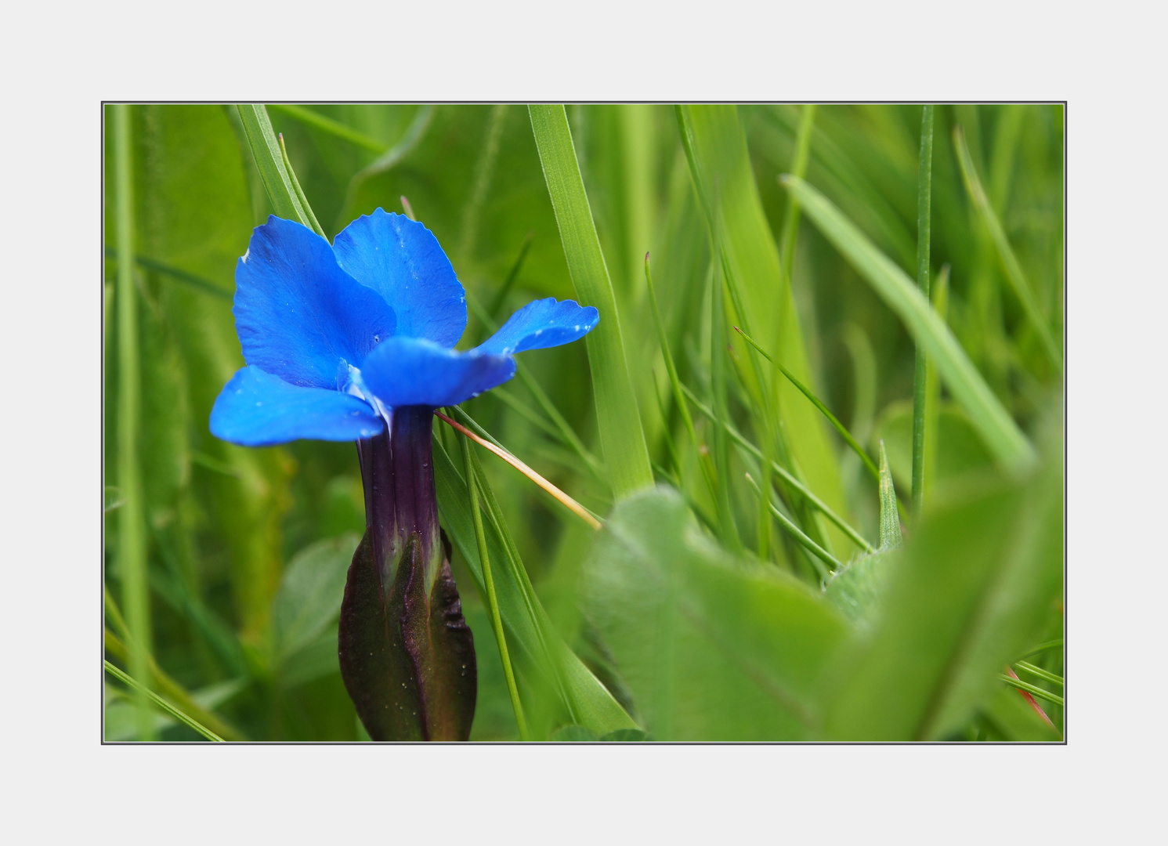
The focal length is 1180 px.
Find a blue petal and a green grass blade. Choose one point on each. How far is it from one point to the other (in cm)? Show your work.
Blue petal: at (287, 413), depth ≈ 7.4 cm
Green grass blade: at (130, 423), depth ≈ 8.6 cm
Difference across the image ≈ 1.5 cm
Depth difference = 8.6 − 7.4 = 1.2 cm
Distance = √(difference across the image² + depth difference²) = √(1.5² + 1.2²) = 1.9 cm
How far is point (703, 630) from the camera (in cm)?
7.5
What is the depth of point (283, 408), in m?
0.074
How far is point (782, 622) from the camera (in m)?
0.074
